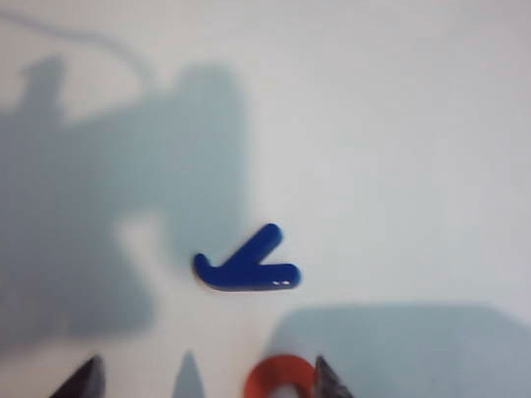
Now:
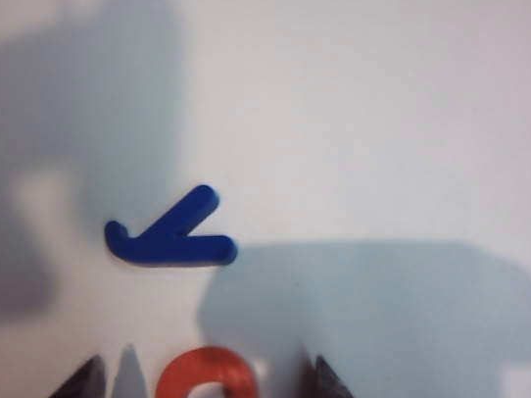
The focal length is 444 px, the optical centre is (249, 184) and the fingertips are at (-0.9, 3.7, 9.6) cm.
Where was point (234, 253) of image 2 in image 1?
[300, 278]
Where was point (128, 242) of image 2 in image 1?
[213, 271]
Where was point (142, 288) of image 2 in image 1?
[225, 308]
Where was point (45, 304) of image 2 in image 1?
[145, 323]
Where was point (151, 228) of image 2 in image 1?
[230, 259]
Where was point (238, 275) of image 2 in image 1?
[303, 297]
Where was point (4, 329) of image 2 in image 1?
[111, 344]
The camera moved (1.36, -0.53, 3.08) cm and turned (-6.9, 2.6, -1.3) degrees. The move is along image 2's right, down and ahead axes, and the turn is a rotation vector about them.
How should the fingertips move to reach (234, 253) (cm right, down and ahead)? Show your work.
Match in image 1: (300, 278)
Lens distortion: small
With the camera's turn undone = (300, 278) rotated by (6.9, -2.6, 1.3) degrees = (277, 224)
Disparity in x = 277 - 234 = 43 px
Pixels from centre = 277 - 249 = 28 px
Depth = (focal length × move right - pixels from centre × move ahead) / disparity = (444 × 1.36 - 28 × 3.08) / 43 = (603.84 - 86.24) / 43 = 517.6 / 43 = 12.0 cm
Right of the camera = (x - centre x) × depth / focal length = (234 - 249) × 12.0 / 444 = -0.4 cm
Down from the camera = (y - centre y) × depth / focal length = (253 - 184) × 12.0 / 444 = 1.9 cm
Offset = (right, down, depth) - fingertips = (-0.4, 1.9, 12.0) - (-0.9, 3.7, 9.6) = (0.5, -1.8, 2.4) cm
If I closed now, would that point be between the fingertips? no
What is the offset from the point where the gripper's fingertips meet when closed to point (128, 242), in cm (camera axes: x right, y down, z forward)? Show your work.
Match in image 1: (213, 271)
Lens distortion: small
With the camera's turn undone = (213, 271) rotated by (6.9, -2.6, 1.3) degrees = (192, 216)
Disparity in x = 192 - 128 = 64 px
Pixels from centre = 192 - 249 = -57 px
Depth = (focal length × move right - pixels from centre × move ahead) / disparity = (444 × 1.36 - (-57) × 3.08) / 64 = (603.84 - (-175.56)) / 64 = 779.4 / 64 = 12.2 cm
Right of the camera = (x - centre x) × depth / focal length = (128 - 249) × 12.2 / 444 = -3.3 cm
Down from the camera = (y - centre y) × depth / focal length = (242 - 184) × 12.2 / 444 = 1.6 cm
Offset = (right, down, depth) - fingertips = (-3.3, 1.6, 12.2) - (-0.9, 3.7, 9.6) = (-2.4, -2.1, 2.6) cm
If I closed now, would that point be between the fingertips? no
